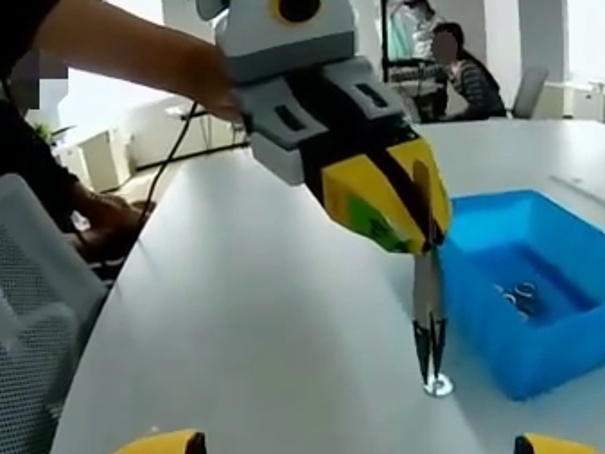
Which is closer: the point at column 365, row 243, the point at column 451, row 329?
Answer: point at column 451, row 329
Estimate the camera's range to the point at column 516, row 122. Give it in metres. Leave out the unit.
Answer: 0.852
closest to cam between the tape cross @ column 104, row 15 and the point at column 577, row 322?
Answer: no tape cross in this image
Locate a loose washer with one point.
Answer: column 437, row 388
